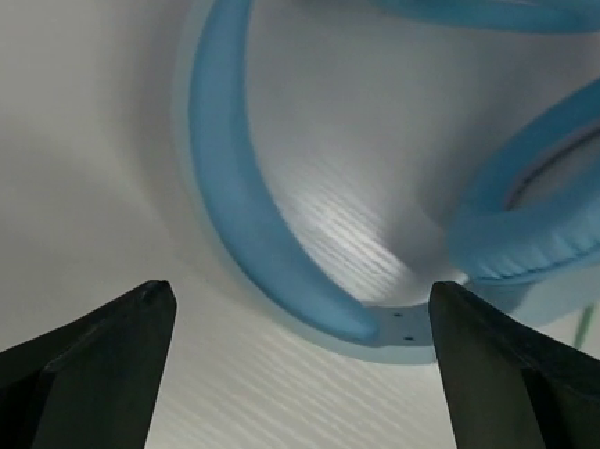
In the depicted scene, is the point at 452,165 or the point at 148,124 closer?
the point at 148,124

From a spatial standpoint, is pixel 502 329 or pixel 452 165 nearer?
pixel 502 329

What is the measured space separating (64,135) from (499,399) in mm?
205

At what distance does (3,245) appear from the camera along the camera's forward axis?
0.226 m

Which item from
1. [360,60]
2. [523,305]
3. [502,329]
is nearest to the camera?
[502,329]

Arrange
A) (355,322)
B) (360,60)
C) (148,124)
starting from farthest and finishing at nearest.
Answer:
(360,60) → (148,124) → (355,322)

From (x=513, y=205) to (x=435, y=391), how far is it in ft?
0.390

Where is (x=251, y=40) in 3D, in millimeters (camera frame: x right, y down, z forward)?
(-22, -84, 250)

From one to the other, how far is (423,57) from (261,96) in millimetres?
85

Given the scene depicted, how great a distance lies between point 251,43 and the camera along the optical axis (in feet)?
0.819

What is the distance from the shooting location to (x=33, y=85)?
9.01 inches

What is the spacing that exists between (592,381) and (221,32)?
165 millimetres

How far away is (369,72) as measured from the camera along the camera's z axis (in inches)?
10.33

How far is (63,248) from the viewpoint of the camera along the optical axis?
23.1 cm

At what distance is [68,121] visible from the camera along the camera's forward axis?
232 millimetres

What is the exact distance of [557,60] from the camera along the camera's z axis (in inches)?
11.32

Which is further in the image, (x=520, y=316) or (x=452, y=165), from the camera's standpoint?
(x=452, y=165)

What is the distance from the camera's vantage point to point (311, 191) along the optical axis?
0.839ft

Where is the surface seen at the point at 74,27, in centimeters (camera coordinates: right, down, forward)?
(-9.5, -8.3, 23.2)

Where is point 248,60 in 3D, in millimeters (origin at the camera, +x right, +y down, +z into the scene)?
(-23, -75, 249)

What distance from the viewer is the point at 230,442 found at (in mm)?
247

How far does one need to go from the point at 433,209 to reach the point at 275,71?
0.102 meters

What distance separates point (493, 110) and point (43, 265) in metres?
0.227
